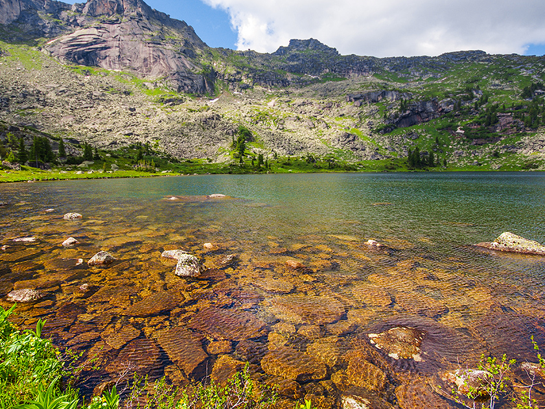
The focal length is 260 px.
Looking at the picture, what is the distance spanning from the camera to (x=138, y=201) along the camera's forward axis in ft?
150

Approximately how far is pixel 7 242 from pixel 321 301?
2467 cm

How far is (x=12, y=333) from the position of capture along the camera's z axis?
21.5ft

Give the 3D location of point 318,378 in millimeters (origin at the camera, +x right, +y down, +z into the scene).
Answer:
(1387, 5671, 9016)

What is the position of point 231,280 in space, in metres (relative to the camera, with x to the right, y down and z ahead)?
(-2.62, 4.58, 15.75)

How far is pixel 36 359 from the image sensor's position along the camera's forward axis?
607cm

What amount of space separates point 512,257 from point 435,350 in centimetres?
1664

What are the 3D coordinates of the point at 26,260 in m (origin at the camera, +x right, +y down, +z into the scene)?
(-16.71, 3.86, 15.77)

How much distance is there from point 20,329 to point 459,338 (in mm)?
17409

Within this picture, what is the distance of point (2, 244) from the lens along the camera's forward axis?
18304mm

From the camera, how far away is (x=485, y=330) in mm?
12566

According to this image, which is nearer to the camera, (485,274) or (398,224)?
(485,274)

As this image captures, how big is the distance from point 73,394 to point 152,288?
25.8 feet

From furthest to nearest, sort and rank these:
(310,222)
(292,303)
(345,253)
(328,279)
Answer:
(310,222), (345,253), (328,279), (292,303)

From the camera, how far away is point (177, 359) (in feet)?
29.6

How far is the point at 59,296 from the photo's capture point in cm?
1185

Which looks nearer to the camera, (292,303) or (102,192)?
(292,303)

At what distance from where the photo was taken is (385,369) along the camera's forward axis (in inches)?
385

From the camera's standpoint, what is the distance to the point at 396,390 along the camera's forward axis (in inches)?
352

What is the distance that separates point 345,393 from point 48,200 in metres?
54.1

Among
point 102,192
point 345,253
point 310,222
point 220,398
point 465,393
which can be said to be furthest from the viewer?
point 102,192

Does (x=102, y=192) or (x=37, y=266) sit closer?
(x=37, y=266)

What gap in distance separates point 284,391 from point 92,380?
19.3 feet
